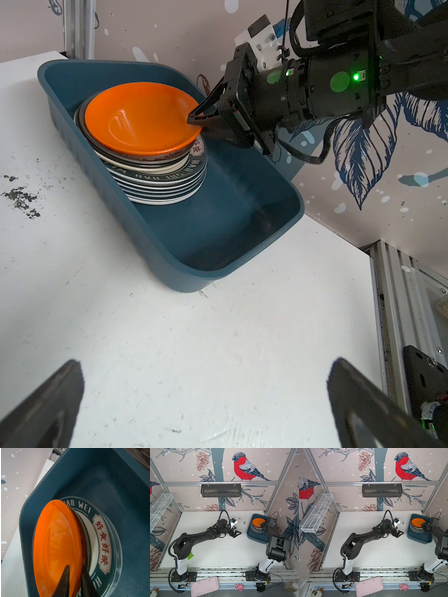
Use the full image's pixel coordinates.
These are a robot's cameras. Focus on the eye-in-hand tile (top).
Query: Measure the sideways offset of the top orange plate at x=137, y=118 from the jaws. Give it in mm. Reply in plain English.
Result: The left/right gap between the gripper fingers and the top orange plate at x=137, y=118 measures 88 mm to the left.
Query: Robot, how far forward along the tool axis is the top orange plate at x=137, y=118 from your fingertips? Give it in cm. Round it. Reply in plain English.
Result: The forward distance from the fingertips along the gripper's pointing direction to the top orange plate at x=137, y=118 is 31 cm.
